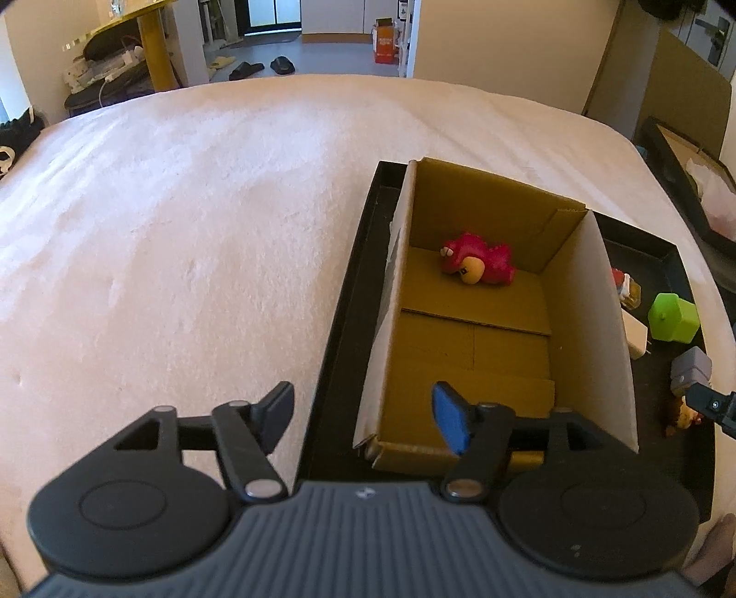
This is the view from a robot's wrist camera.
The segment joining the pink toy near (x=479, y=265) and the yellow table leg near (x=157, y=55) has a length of 102.9 centimeters.
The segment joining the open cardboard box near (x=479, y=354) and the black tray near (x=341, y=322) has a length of 10.5 centimeters.
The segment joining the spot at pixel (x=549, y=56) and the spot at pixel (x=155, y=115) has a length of 152.5 centimeters.
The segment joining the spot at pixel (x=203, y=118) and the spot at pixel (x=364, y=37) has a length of 220.0 centimeters.
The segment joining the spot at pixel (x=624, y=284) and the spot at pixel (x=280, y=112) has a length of 51.2 centimeters.
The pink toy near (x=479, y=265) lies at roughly 25.0 centimeters from the camera.
